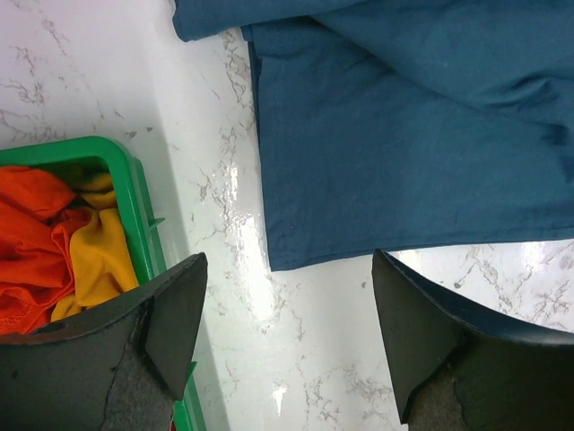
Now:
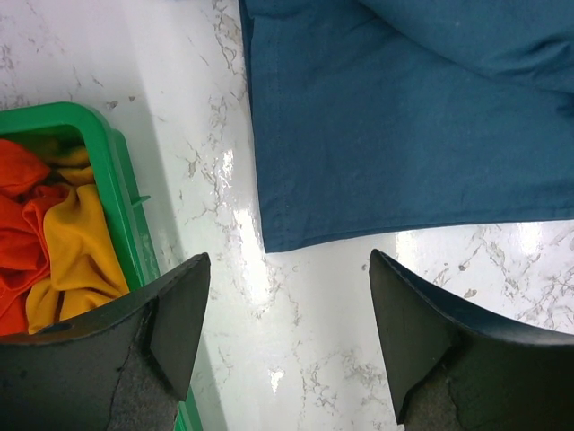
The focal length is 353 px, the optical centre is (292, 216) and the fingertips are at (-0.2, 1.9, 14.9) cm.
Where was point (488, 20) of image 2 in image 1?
[473, 60]
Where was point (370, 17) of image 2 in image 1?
[367, 56]
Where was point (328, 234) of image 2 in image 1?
[330, 254]
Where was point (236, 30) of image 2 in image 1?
[245, 67]
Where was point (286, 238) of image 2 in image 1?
[291, 257]
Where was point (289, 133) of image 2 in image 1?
[293, 160]
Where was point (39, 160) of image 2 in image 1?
[66, 186]
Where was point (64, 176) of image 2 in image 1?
[87, 200]
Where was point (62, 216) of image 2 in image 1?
[86, 238]
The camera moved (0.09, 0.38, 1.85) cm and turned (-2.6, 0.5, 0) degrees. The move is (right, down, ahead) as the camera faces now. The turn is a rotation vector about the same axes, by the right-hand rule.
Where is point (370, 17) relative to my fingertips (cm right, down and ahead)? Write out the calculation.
Same point in image 1: (367, 56)
Lens distortion: small
Corrected for the turn = (367, 56) rotated by (2.6, -0.5, 0) degrees = (365, 37)
Parallax in y = 37 − 17 = 20 px
Pixels from centre = 37 − 216 = -179 px
Depth = (focal length × move down − pixels from centre × move ahead) / parallax = (353 × 0.38 − (-179) × 1.85) / 20 = (134.14 − (-331.15)) / 20 = 465.29 / 20 = 23.3 cm
Right of the camera ≈ 5.2 cm
Down from the camera ≈ -13.4 cm
Offset = (right, down, depth) − fingertips = (5.2, -13.4, 23.3) − (-0.2, 1.9, 14.9) = (5.4, -15.3, 8.4) cm
Between the fingers? no
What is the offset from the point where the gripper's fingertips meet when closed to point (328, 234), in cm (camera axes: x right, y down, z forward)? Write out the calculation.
Same point in image 1: (330, 254)
Lens distortion: small
Corrected for the turn = (330, 254) rotated by (2.6, -0.5, 0) degrees = (327, 238)
Parallax in y = 238 − 234 = 4 px, too small to triangulate
Estimated depth ≈ 26.5 cm
Right of the camera = (x − centre x) × depth / focal length = (328 − 292) × 26.5 / 353 = 2.7 cm
Down from the camera = (y − centre y) × depth / focal length = (234 − 216) × 26.5 / 353 = 1.4 cm
Offset = (right, down, depth) − fingertips = (2.7, 1.4, 26.5) − (-0.2, 1.9, 14.9) = (2.9, -0.5, 11.6) cm
Between the fingers? no
